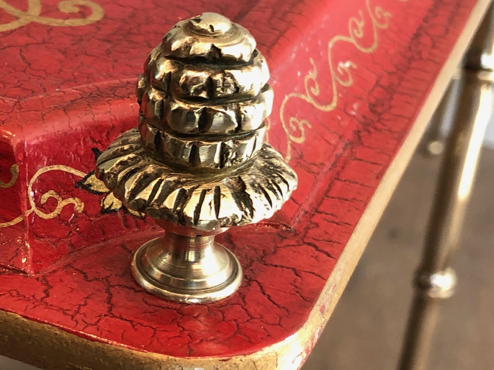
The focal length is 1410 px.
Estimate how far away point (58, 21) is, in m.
0.381
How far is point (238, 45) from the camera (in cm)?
28.6
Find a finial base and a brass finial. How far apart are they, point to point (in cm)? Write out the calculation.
Finial base: pixel (187, 266), depth ~ 31.2 cm
Brass finial: pixel (198, 156), depth ~ 29.1 cm
Gap in the image plane ~ 2.4 cm
Depth gap = 31.2 - 29.1 = 2.1 cm
Distance = sqrt(gap in the image plane**2 + depth gap**2) = sqrt(2.4**2 + 2.1**2) = 3.2 cm
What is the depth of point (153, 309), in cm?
31.1
